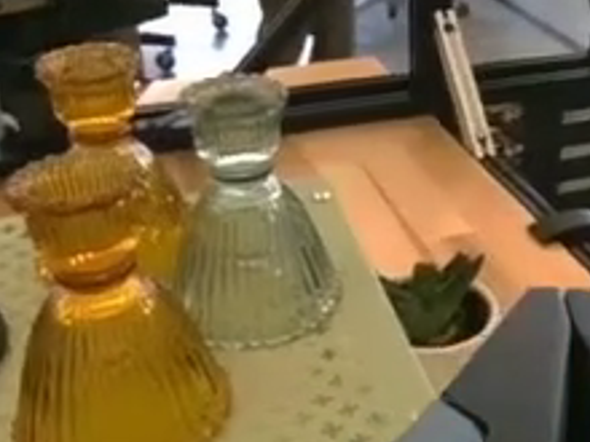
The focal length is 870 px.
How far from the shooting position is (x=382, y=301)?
0.371 meters

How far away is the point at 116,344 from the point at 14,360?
0.251ft

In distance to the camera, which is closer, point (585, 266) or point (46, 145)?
point (585, 266)

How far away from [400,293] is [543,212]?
10.22 inches

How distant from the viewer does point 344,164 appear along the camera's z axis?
2.532ft

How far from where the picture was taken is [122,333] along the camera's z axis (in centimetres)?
30.0

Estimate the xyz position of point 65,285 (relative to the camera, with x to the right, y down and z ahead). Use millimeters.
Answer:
(-70, 20, 298)

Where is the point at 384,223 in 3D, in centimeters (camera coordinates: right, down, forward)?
(7.2, 0.2, 68.1)

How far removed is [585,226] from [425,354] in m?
0.263

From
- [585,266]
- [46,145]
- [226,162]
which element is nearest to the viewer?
[226,162]

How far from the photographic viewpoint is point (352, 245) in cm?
40.7

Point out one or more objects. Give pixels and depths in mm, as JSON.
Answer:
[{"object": "amber holder", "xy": [119, 360], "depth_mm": 300}]

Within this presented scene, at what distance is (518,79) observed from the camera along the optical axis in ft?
2.994

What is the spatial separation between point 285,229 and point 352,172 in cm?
41.0

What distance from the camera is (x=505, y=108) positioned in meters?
0.926

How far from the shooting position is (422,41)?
86.7cm

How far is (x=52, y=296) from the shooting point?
0.303m
